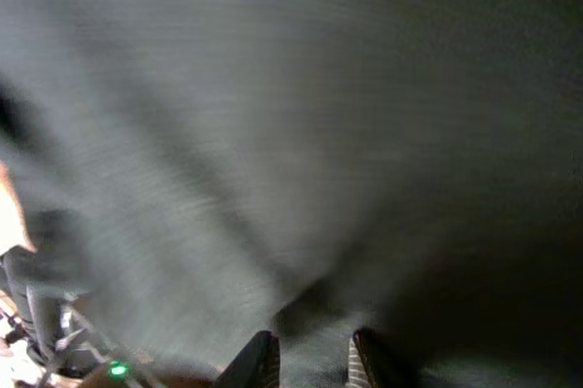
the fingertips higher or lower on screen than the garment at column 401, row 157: lower
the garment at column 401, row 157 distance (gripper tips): 5.1 cm
